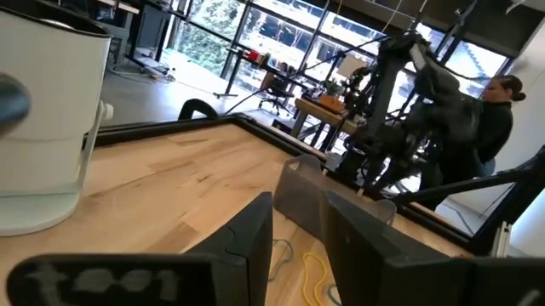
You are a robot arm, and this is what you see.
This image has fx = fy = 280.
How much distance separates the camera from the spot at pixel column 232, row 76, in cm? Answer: approx. 487.2 centimetres
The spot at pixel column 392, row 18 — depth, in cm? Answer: approx. 369.3 centimetres
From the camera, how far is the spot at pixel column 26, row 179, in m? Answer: approx. 0.238 metres
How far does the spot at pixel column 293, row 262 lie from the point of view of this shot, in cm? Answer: approx. 37.2 centimetres
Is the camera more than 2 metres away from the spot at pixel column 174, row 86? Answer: yes
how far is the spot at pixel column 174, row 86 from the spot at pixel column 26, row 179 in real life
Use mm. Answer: approx. 4458 millimetres
